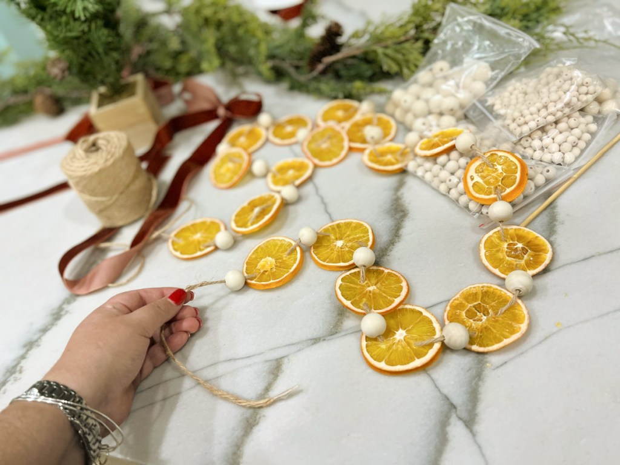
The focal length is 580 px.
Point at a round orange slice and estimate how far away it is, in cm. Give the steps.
Position in the image: (488, 316)
Edges: (448, 302), (525, 330)
Span in the image = sqrt((525 - 448)**2 + (330 - 302)**2) = 82 px
Physical span ~ 6.7 cm
Depth = focal length * physical span / span in the image = 580 * 6.7 / 82 = 47.4 cm
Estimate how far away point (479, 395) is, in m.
0.444
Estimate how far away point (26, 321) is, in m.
0.586
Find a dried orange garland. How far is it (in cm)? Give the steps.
Position in the image: (355, 240)
Edges: (212, 172), (525, 292)
Span in the image = sqrt((525 - 212)**2 + (292 - 172)**2) = 335 px
Physical span ~ 30.8 cm
Depth = focal length * physical span / span in the image = 580 * 30.8 / 335 = 53.3 cm
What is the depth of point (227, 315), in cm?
52.9
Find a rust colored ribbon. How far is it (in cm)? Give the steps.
Position in the image: (170, 198)
Edges: (75, 292), (253, 95)
Span in the image = sqrt((253 - 75)**2 + (292 - 95)**2) = 266 px
Physical span ~ 30.5 cm
Depth = focal length * physical span / span in the image = 580 * 30.5 / 266 = 66.5 cm
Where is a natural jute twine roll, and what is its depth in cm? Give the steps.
Position in the image: (110, 178)
Edges: (79, 139), (140, 216)
Span in the image = sqrt((140 - 79)**2 + (216 - 139)**2) = 98 px
Physical span ~ 10.4 cm
Depth = focal length * physical span / span in the image = 580 * 10.4 / 98 = 61.6 cm
